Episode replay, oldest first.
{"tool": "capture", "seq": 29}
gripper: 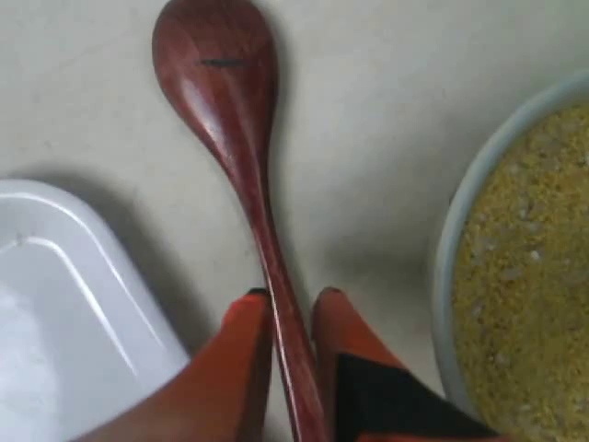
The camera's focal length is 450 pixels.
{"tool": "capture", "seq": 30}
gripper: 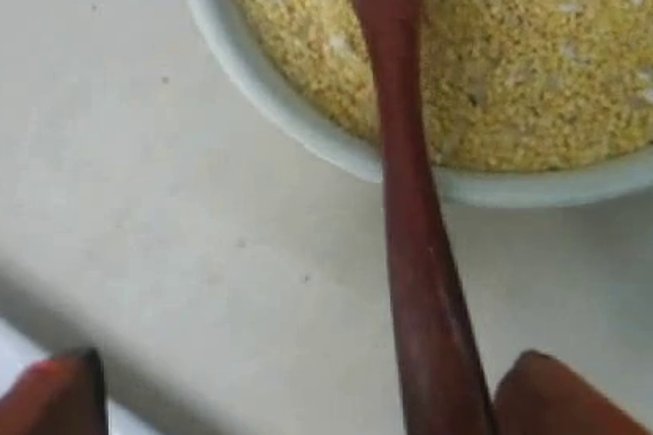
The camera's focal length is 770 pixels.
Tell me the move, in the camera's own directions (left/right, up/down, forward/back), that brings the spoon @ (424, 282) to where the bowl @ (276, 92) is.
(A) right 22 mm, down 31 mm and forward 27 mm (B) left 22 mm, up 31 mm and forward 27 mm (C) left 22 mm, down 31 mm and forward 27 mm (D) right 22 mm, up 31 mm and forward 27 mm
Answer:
B
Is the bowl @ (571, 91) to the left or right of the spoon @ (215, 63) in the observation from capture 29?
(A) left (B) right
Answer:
B
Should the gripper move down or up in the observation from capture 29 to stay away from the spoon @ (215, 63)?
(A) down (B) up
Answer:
A
